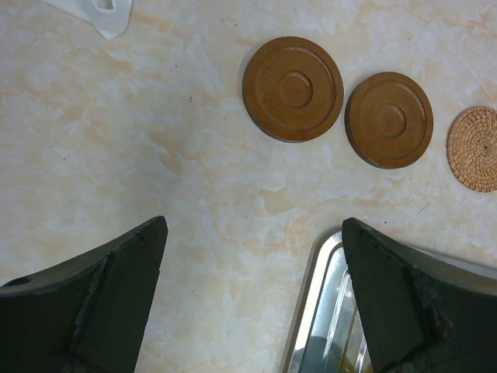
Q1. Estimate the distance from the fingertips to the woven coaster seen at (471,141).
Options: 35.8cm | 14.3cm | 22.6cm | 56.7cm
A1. 35.8cm

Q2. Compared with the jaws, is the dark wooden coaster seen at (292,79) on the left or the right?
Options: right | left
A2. right

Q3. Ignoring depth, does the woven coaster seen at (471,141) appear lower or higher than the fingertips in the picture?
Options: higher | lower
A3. higher

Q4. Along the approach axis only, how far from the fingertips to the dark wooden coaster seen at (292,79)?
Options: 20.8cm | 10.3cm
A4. 20.8cm

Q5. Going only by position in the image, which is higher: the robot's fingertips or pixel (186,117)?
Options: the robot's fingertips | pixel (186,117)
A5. pixel (186,117)

